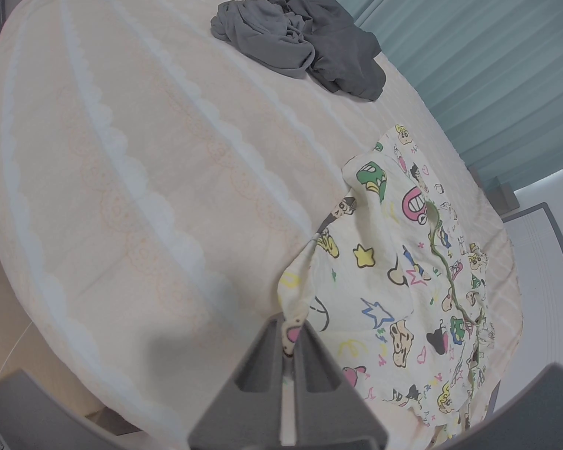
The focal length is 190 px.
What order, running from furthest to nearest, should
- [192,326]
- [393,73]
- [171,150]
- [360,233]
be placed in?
[393,73], [360,233], [171,150], [192,326]

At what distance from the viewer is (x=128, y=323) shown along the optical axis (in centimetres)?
7.7

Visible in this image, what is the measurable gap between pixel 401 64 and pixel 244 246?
1644mm

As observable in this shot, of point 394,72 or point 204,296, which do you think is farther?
point 394,72

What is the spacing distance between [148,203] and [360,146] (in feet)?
0.778

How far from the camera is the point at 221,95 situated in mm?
149

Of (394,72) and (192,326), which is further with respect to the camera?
(394,72)

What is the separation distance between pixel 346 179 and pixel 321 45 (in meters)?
0.209

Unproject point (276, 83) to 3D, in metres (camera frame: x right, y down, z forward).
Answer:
(-0.007, -0.164, 0.191)

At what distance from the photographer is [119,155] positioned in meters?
0.096

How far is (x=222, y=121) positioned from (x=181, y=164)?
0.054 metres

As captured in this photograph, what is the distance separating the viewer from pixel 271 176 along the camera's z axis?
0.145 m

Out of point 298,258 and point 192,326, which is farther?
point 298,258

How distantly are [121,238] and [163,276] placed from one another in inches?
1.24

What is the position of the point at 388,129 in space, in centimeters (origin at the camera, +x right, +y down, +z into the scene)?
(19.7, -17.5, 30.0)

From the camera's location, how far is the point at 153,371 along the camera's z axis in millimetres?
75

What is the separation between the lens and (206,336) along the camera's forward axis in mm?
93

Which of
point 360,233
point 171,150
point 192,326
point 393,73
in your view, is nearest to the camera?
point 192,326

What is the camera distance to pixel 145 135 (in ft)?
0.352

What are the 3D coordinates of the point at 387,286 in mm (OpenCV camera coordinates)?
(82, 49, 135)

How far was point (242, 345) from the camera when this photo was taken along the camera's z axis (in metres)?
0.099

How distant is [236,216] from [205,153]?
0.051 meters

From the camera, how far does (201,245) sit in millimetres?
107
